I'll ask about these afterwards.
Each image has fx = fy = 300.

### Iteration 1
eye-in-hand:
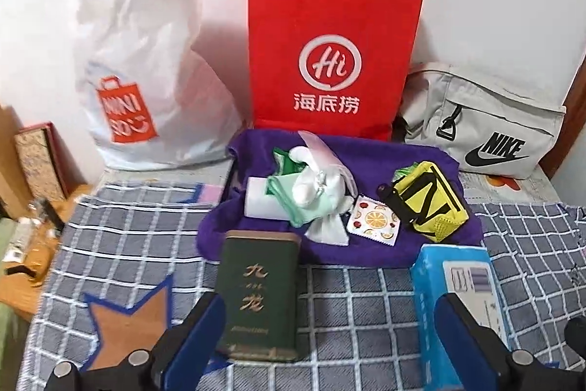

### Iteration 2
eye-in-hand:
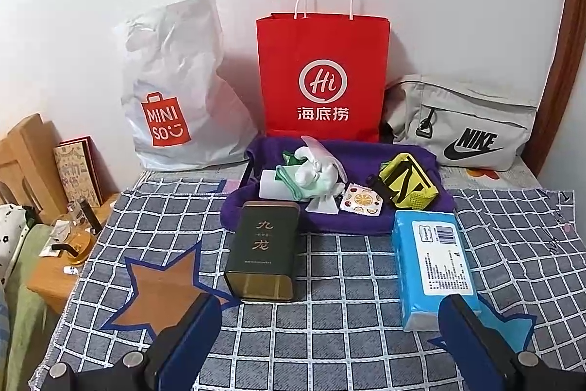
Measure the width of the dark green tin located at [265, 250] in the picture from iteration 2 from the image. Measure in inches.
Approximately 3.2 inches.

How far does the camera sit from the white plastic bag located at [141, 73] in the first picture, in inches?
Approximately 10.6 inches.

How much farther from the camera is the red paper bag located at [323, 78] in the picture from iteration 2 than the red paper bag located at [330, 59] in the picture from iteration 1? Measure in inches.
4.8 inches.

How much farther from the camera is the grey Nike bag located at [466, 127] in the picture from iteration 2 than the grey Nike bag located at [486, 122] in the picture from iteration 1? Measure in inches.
4.0 inches.

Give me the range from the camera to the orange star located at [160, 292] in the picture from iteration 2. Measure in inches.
Approximately 13.8 inches.

